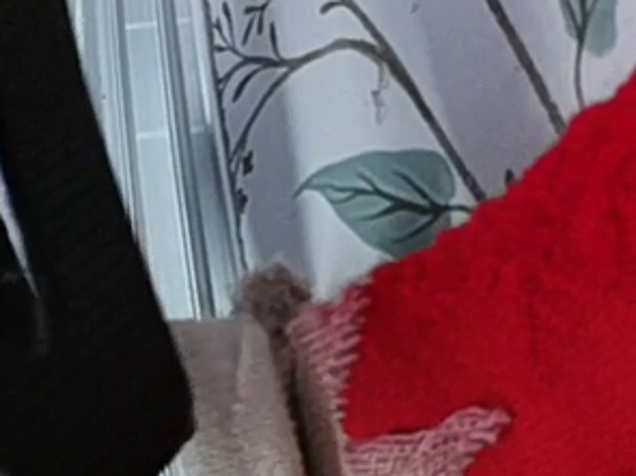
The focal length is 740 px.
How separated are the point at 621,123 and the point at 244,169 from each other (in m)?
0.078

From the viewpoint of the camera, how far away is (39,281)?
6.3 centimetres

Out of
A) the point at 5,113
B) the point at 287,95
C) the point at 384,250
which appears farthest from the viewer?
the point at 287,95

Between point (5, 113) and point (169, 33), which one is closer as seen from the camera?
point (5, 113)

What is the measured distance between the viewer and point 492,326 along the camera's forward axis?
0.070 meters

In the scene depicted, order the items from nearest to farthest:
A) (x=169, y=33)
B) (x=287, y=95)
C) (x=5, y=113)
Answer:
(x=5, y=113) → (x=287, y=95) → (x=169, y=33)

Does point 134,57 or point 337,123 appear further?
point 134,57

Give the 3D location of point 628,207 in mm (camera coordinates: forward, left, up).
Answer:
(62, -28, 3)

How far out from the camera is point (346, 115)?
0.106m

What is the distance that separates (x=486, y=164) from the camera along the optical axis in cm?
8.4

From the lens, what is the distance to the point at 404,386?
76 mm

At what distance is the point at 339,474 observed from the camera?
0.081 meters

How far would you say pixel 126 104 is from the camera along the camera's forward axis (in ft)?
0.604

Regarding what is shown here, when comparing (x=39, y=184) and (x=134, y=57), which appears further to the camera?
(x=134, y=57)

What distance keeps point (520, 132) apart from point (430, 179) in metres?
0.015

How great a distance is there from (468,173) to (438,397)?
2.8 centimetres

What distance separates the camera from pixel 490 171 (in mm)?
84

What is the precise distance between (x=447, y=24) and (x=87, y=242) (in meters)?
0.052

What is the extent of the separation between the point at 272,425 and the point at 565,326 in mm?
35

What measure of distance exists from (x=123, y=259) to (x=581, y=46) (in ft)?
0.169

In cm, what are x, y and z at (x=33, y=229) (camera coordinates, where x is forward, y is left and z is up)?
(6.3, 2.6, 0.1)

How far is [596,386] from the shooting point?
6.3cm

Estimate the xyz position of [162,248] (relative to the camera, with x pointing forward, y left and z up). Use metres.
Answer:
(0.160, 0.034, -0.002)
